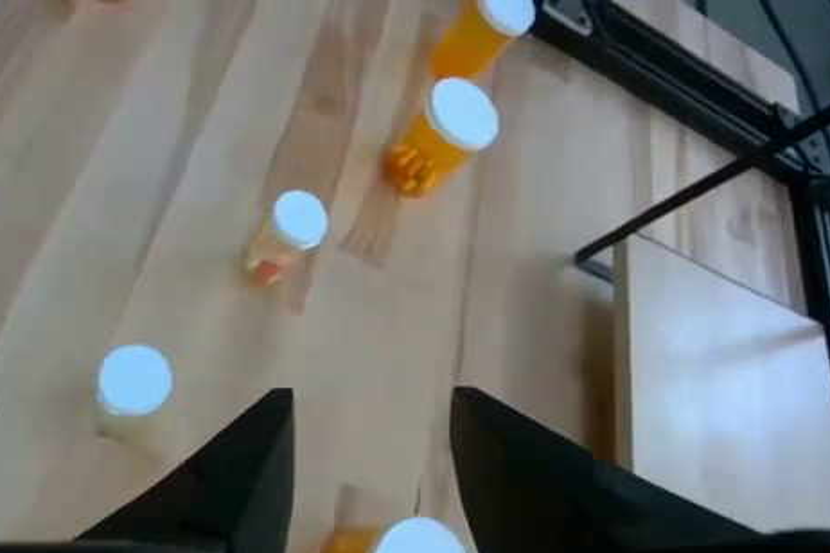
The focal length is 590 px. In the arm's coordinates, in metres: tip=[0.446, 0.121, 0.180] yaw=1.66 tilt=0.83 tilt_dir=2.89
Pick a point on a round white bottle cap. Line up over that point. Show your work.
Round white bottle cap: at (460, 110)
Going straight down, the gripper lands at: (215, 508)
Gap right in the picture ≈ 0.112 m
Gap up in the picture ≈ 0.215 m
Picture right, in the arm's axes = (cos(yaw), sin(yaw)) = (cos(1.66), sin(1.66)) = (-0.089, 0.996)
Picture up, in the arm's axes = (-sin(yaw), cos(yaw)) = (-0.996, -0.089)
Move = gap right * picture right + gap up * picture up = 0.112 * (-0.089, 0.996) + 0.215 * (-0.996, -0.089) = (-0.224, 0.092) m
Goal = tip + move = (0.446, 0.121) + (-0.224, 0.092) = (0.222, 0.213) m
Length of the move = sqrt((-0.224)^2 + 0.092^2) = 0.242 m
Lined up before the move (within 0.02 m)? 0.242 >= 0.02, so no
